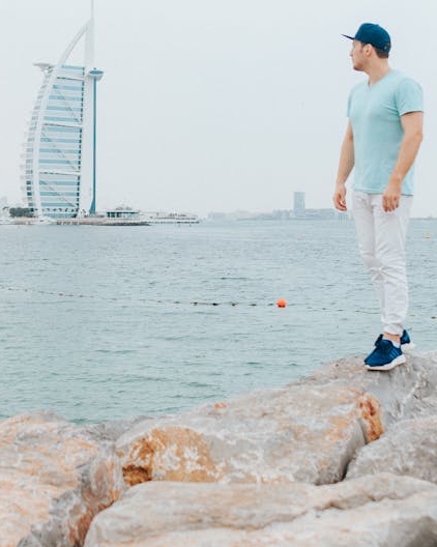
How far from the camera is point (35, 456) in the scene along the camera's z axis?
14.7 feet

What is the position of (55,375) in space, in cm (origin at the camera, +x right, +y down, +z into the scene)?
(-298, 184, 1367)

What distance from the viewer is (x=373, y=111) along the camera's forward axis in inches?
191

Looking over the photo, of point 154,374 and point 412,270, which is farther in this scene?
point 412,270

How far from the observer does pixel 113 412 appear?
433 inches

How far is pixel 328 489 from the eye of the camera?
10.7ft

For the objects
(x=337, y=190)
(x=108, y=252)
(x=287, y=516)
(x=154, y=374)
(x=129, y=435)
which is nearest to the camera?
(x=287, y=516)

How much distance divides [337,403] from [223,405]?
3.05 feet

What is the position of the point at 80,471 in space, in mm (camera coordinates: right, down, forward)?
(-786, 1120, 4305)

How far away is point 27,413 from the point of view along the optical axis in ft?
18.7

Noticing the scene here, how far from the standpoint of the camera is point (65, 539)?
3.68 m

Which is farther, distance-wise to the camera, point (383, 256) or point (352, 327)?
point (352, 327)

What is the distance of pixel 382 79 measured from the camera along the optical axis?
4.84 m

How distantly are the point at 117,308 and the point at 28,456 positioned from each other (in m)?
18.8

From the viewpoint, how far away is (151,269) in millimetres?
40154

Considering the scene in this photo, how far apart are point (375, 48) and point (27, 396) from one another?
29.9 ft

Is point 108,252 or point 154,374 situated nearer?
point 154,374

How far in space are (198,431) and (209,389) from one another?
8.21 meters

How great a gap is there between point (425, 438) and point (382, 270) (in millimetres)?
1484

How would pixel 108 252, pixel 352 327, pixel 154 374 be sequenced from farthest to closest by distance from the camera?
pixel 108 252, pixel 352 327, pixel 154 374

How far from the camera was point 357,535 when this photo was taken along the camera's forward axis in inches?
107

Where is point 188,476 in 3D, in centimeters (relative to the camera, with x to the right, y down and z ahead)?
(-15, 106, 397)

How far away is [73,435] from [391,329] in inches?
88.8
